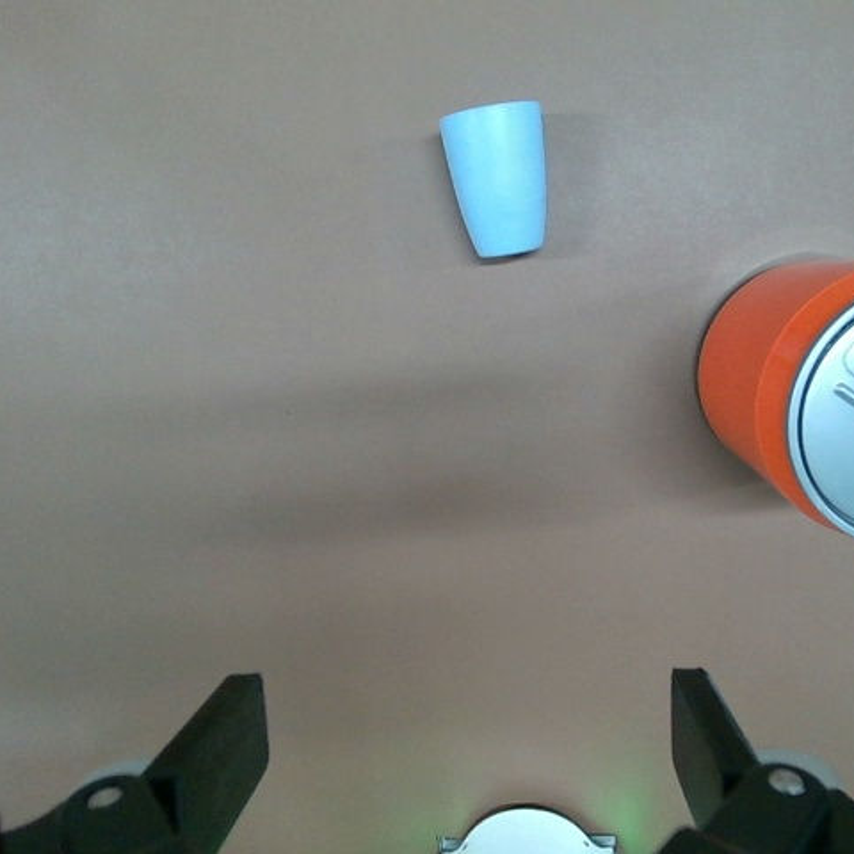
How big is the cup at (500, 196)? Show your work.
True size ≈ 11.0 cm
Edge pixels: (488, 105), (509, 256)
Apparent size = √((509 - 488)² + (256 - 105)²) = 152 px
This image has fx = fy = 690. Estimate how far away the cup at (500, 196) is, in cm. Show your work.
Distance = focal length × true size / apparent size = 690 × 11.0 / 152 = 49.9 cm
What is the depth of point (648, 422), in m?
0.608
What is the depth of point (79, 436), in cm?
63.8
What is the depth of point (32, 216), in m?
0.593
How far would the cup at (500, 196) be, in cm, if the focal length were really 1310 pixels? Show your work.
Distance = focal length × true size / apparent size = 1310 × 11.0 / 152 = 94.8 cm
